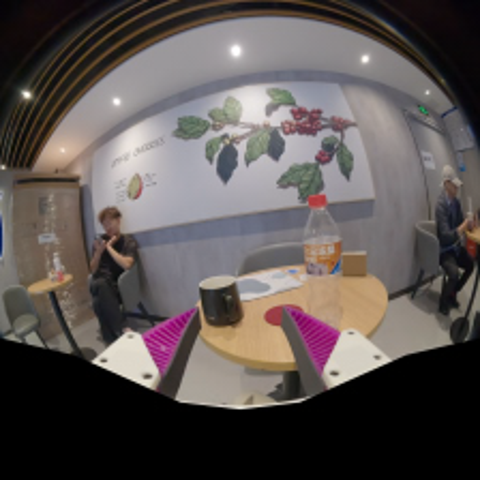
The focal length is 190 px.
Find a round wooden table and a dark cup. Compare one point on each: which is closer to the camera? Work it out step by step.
Round wooden table: pixel (256, 339), depth: about 34.0 cm
Dark cup: pixel (221, 301), depth: about 40.4 cm
Depths: 34.0 < 40.4
Closer: round wooden table
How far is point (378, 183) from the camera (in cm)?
132.8
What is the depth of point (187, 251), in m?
1.696
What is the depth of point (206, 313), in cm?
42.1
